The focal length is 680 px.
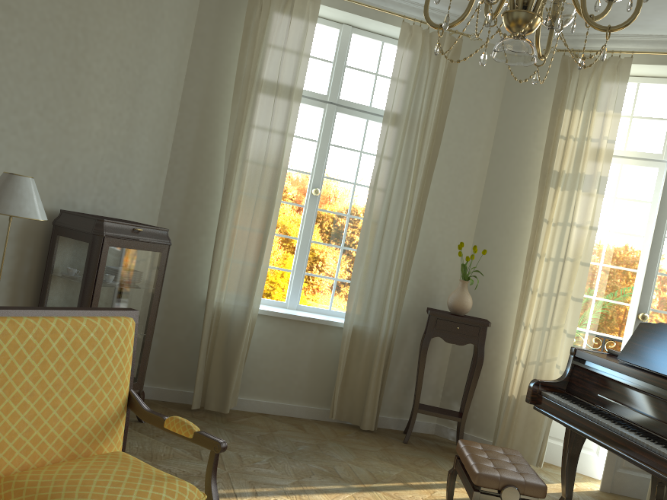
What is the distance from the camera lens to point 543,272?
17.9 feet

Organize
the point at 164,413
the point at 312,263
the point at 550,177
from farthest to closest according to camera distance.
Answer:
the point at 312,263
the point at 550,177
the point at 164,413

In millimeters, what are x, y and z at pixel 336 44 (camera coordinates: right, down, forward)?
(24, -1793, 5914)

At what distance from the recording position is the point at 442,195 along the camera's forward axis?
19.3 ft

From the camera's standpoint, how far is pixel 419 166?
5.63 meters

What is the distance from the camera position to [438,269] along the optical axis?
5.93 m

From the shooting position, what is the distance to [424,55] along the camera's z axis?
559cm

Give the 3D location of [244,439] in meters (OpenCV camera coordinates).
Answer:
(-0.64, 1.37, 4.86)

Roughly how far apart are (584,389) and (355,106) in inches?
123

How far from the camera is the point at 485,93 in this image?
5.93 metres

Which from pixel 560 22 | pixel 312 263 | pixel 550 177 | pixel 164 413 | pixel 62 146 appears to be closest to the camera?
pixel 560 22

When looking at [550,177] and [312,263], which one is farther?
[312,263]

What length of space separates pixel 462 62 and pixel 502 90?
44 centimetres

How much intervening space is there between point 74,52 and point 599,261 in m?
4.40

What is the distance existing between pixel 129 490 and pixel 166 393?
3.24 m

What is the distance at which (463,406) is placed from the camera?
574 cm

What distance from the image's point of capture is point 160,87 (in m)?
5.14

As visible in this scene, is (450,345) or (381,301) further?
(450,345)

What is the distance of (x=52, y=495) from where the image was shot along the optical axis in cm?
216

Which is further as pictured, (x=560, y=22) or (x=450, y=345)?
(x=450, y=345)

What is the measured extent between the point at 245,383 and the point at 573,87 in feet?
11.9

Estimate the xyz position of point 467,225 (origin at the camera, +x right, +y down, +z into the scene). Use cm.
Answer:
(119, -22, 597)

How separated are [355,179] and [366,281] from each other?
38.1 inches
